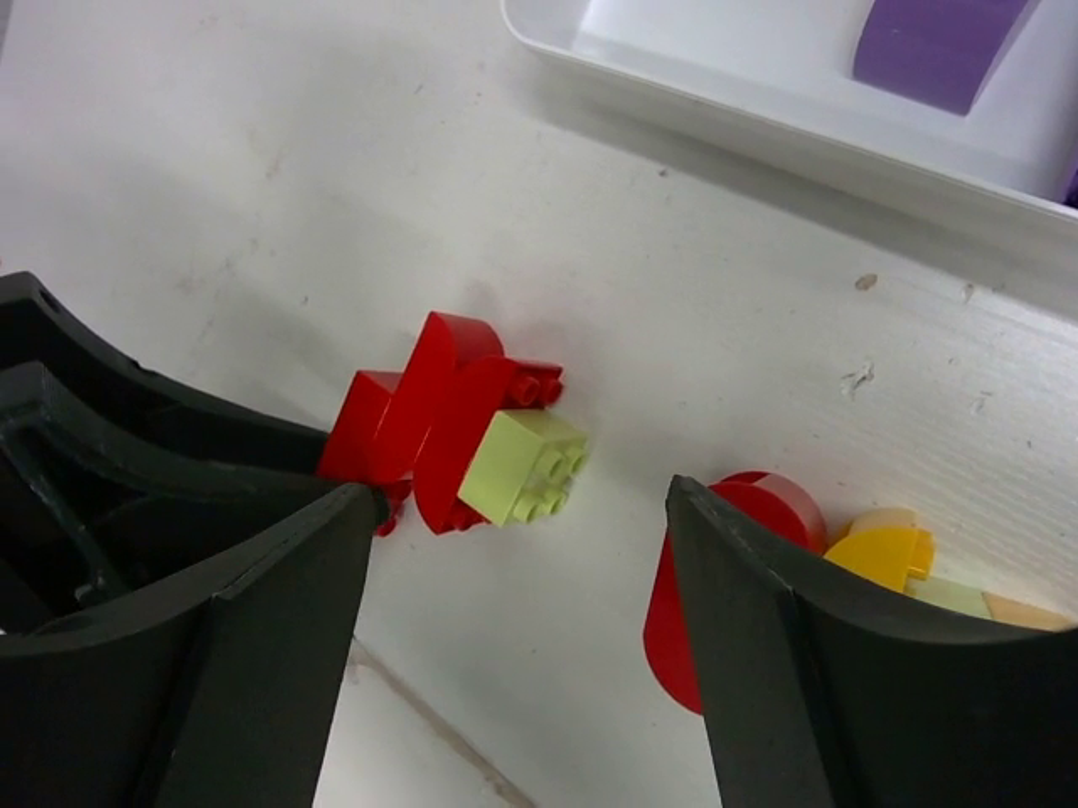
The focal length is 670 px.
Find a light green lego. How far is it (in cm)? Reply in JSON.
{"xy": [529, 458], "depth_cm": 19.9}
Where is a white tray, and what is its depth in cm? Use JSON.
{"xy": [750, 76], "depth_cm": 19.5}
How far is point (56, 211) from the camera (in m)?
0.38
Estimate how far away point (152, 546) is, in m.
0.18
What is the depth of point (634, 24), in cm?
21.2
